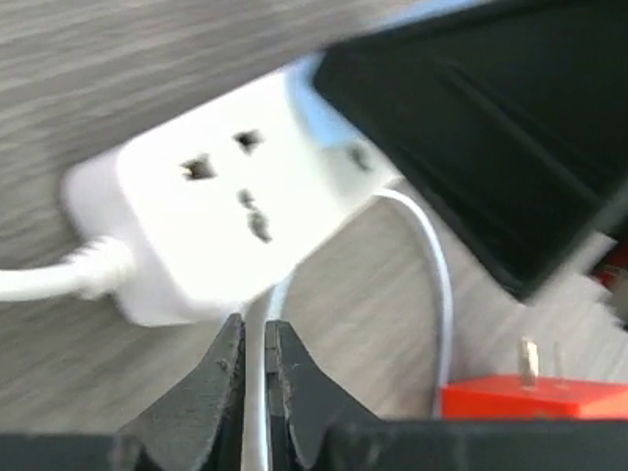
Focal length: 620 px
- Who's farther from the camera here, the point at column 65, row 350 or the point at column 351, row 276?
- The point at column 351, row 276
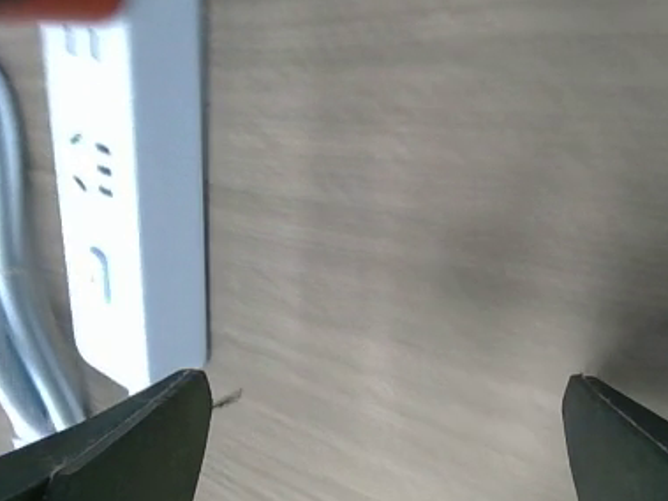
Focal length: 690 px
- Who's farther from the camera here, the point at column 596, row 136 or the point at column 20, row 256?
- The point at column 20, row 256
